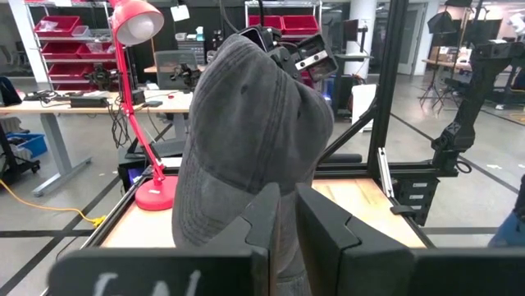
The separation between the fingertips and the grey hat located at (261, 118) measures 11.3 centimetres.
